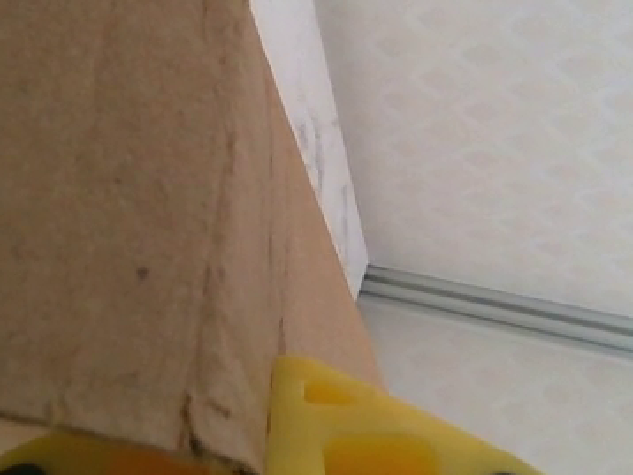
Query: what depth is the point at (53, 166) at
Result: 2.6 in
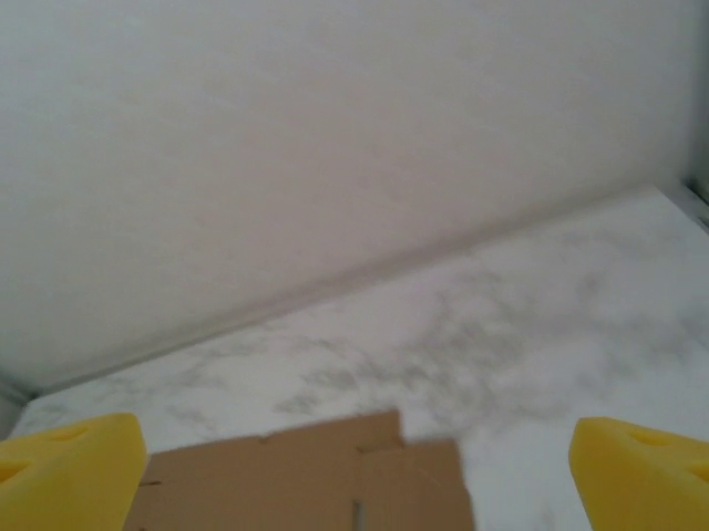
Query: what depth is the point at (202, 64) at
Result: 18.1 in
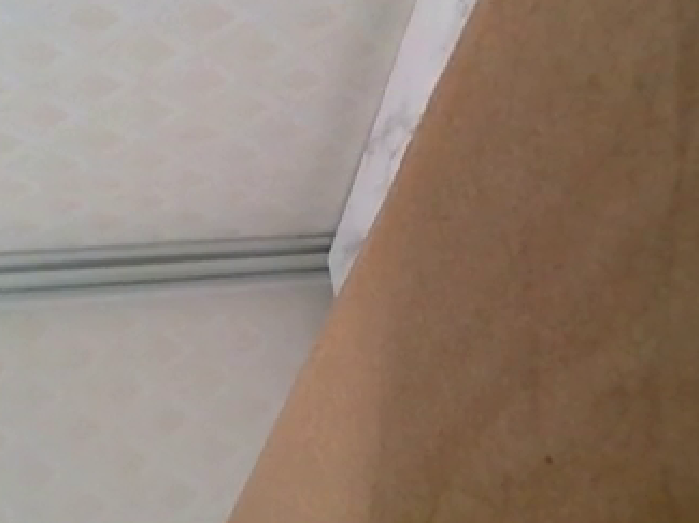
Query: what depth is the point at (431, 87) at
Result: 20.1 in
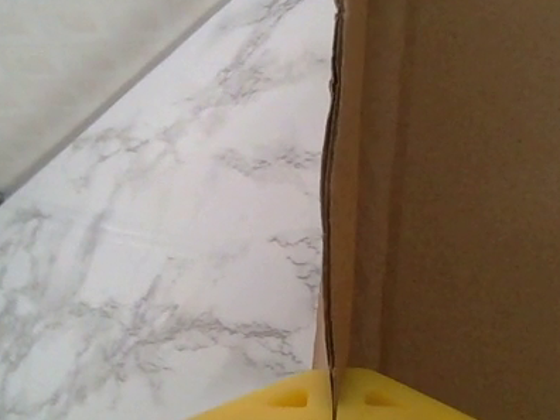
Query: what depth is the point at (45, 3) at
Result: 16.5 in
